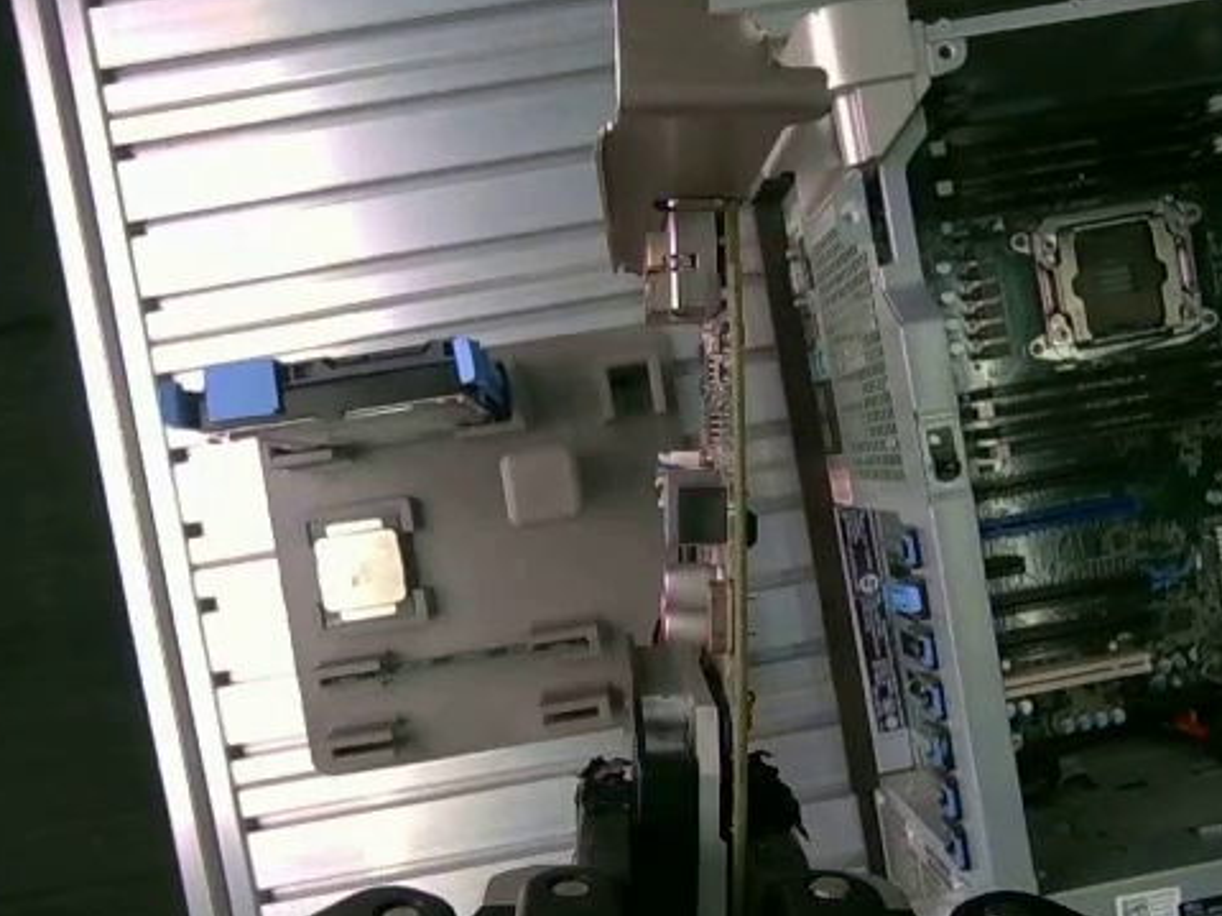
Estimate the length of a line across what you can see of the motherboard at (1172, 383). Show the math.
Real size ≈ 30.1 cm
Opposite edges: (1129, 114), (1219, 678)
Apparent size = sqrt((1219 - 1129)^2 + (678 - 114)^2) = 571 px
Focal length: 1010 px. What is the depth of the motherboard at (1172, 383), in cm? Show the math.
Depth = focal length * real size / apparent size = 1010 * 30.1 / 571 = 53.2 cm
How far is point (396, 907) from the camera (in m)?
0.099
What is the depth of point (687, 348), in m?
0.532
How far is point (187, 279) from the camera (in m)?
0.528
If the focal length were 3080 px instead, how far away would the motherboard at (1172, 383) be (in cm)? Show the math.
Depth = focal length * real size / apparent size = 3080 * 30.1 / 571 = 162.4 cm
